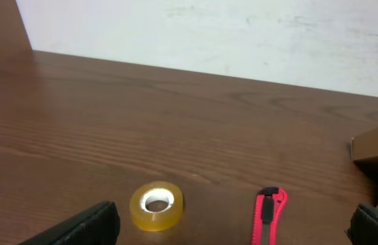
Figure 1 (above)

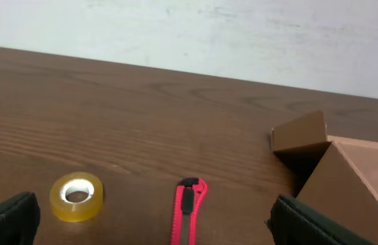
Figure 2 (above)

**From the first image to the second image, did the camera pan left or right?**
Right

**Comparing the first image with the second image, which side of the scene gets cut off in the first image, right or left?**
Right

